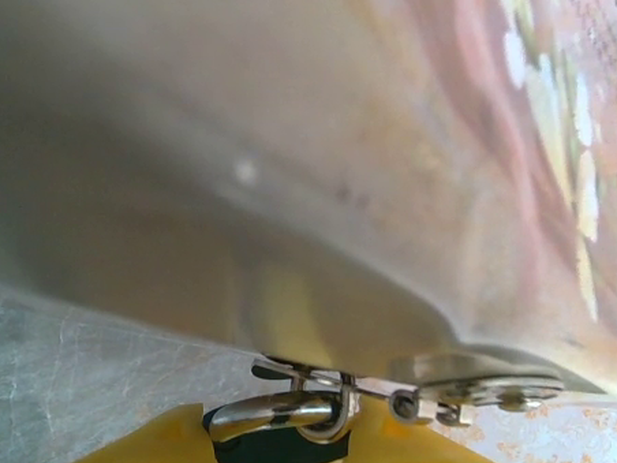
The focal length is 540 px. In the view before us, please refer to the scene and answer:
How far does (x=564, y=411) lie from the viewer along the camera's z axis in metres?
0.57

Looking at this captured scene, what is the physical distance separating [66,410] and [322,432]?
17.5cm

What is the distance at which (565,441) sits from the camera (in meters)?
0.57

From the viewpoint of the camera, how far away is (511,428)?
58.7 centimetres

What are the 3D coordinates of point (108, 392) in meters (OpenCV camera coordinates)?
(-0.090, 0.073, 0.236)

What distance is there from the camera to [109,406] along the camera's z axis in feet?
0.79

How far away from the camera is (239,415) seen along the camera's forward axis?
3.22 inches

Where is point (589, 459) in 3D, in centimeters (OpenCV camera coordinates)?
(28.3, 23.0, 55.5)

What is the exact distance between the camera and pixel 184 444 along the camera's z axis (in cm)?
7.5

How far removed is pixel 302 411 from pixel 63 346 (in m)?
0.16

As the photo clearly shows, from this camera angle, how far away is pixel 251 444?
3.37 inches

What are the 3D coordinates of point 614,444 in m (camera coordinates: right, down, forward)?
(0.305, 0.213, 0.550)

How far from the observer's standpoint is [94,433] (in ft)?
0.78

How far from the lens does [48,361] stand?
0.659 feet
